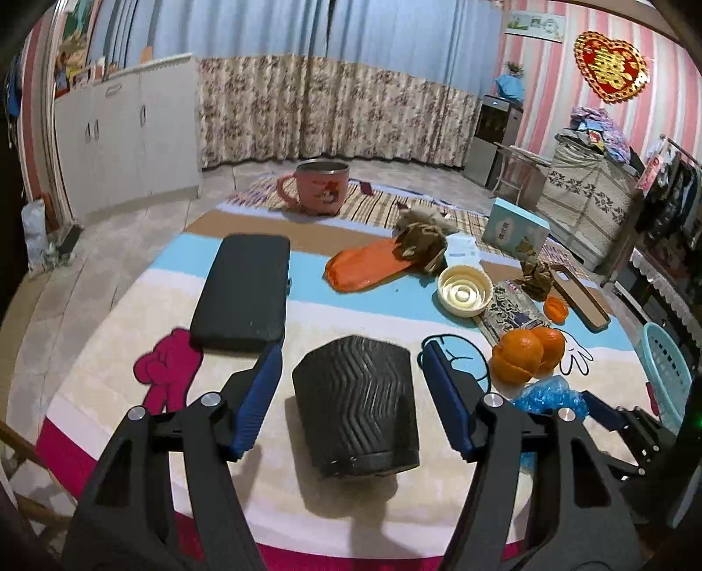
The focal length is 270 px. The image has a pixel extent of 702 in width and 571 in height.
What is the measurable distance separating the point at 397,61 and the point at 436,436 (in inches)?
108.09

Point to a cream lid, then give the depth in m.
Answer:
(465, 290), 0.279 m

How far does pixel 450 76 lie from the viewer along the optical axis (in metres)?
2.067

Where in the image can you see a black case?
(246, 290)

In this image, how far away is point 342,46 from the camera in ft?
5.379

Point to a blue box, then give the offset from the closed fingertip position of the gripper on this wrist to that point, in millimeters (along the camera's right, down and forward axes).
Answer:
[516,233], offset (275, -112, 256)

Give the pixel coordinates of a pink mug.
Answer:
[320,186]

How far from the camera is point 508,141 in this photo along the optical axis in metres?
2.229

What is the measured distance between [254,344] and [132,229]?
1.531m

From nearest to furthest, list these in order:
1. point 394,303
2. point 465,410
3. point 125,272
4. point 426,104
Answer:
point 465,410, point 394,303, point 125,272, point 426,104

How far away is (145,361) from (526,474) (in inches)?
12.16

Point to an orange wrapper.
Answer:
(364, 268)

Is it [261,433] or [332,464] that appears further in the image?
[261,433]

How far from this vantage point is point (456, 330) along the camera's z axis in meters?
0.248

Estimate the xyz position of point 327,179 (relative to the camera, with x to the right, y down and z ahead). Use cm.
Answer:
(-3.1, -13.6, 35.1)

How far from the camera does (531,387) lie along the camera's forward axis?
17.6 cm

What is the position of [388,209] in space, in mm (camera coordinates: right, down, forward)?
(64, -119, 448)

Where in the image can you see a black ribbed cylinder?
[358,408]

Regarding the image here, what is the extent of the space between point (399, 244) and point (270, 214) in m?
0.191

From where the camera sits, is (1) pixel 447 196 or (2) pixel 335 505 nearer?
(2) pixel 335 505

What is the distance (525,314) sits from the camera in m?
0.276

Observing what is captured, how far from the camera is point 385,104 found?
2.152 metres

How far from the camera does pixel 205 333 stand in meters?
0.186
